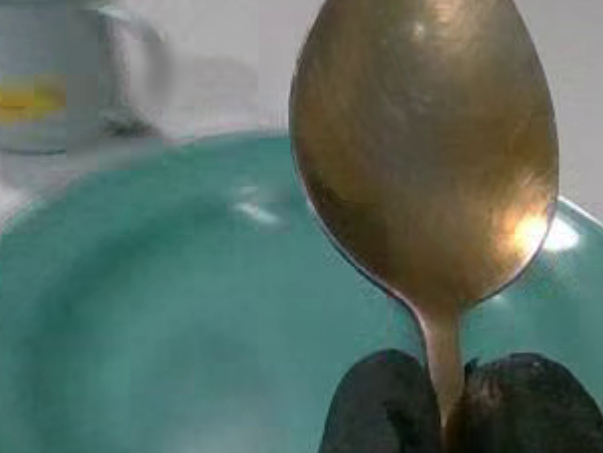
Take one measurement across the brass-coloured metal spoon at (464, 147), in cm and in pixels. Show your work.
Actual size ≈ 4.0 cm
Edge pixels: (325, 227), (549, 99)
Size in the image = √((549 − 325)² + (227 − 99)²) = 258 px
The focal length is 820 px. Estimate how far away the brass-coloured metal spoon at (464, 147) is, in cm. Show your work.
Depth = focal length × actual size / size in the image = 820 × 4.0 / 258 = 12.7 cm
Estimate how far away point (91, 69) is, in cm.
35.2
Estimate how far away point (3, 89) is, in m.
0.333
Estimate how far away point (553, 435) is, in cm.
7.6
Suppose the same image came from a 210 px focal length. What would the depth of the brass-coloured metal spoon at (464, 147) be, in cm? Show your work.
Depth = focal length × actual size / size in the image = 210 × 4.0 / 258 = 3.3 cm
